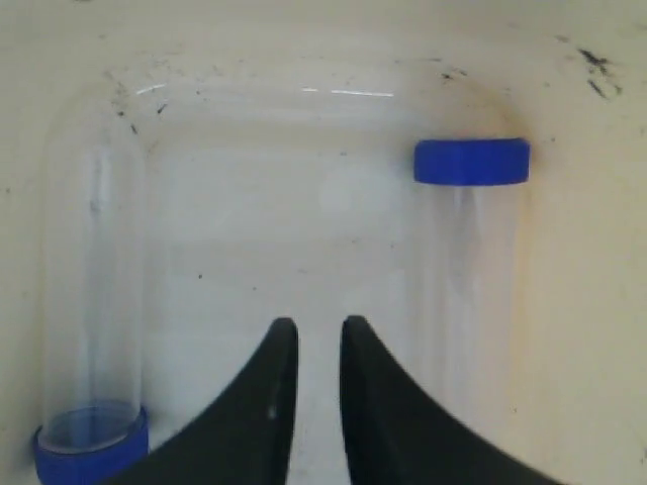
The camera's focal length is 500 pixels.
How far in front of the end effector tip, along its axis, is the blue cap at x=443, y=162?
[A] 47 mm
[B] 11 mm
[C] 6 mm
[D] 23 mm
[A] 47 mm
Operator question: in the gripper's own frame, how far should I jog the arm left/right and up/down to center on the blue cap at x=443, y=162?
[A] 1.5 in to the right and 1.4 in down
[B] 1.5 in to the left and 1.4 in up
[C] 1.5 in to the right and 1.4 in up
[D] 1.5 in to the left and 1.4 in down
[C] 1.5 in to the right and 1.4 in up
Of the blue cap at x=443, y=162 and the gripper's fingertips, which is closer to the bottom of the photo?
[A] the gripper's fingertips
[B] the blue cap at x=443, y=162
[A] the gripper's fingertips
